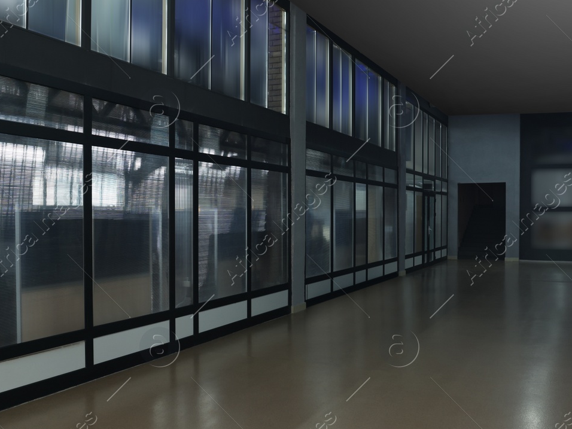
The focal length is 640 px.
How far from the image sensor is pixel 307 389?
5480mm

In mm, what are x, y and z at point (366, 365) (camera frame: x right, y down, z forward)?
(804, 1514, 6342)

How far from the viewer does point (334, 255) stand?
1132cm

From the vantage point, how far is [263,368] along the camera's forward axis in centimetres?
618

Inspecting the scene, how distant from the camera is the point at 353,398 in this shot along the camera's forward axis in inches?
206

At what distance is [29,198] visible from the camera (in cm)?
499

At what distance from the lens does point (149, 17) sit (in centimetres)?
650

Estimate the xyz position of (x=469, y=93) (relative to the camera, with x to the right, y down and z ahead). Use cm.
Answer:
(473, -311, 1651)

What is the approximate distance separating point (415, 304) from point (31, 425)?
745 cm

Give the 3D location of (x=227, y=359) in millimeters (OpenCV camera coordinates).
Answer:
(-608, 1508, 6589)

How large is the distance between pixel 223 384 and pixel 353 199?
718cm

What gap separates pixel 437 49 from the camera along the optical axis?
39.5 feet

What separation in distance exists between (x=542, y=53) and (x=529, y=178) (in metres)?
9.05

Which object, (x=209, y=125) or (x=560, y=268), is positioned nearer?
(x=209, y=125)

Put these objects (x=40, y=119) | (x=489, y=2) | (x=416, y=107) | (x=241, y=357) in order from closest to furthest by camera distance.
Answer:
(x=40, y=119) → (x=241, y=357) → (x=489, y=2) → (x=416, y=107)

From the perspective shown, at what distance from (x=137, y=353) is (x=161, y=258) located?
3.23 ft

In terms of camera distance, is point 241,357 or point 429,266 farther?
point 429,266

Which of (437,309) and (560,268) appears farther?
(560,268)

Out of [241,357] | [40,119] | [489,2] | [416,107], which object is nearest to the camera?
[40,119]

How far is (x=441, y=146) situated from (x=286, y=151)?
11987 millimetres

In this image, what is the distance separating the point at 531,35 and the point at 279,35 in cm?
471

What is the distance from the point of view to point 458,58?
12.7 m

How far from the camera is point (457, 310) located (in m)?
9.99
